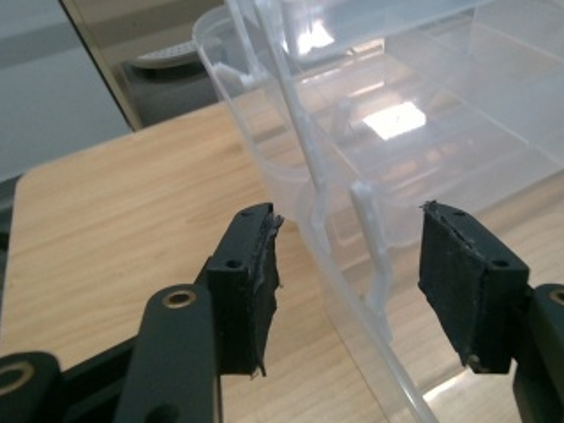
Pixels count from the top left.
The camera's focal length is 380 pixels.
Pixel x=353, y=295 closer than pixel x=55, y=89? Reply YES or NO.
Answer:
YES
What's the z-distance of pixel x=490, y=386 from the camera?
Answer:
22.4 cm
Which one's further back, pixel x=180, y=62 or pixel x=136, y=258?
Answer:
pixel x=180, y=62
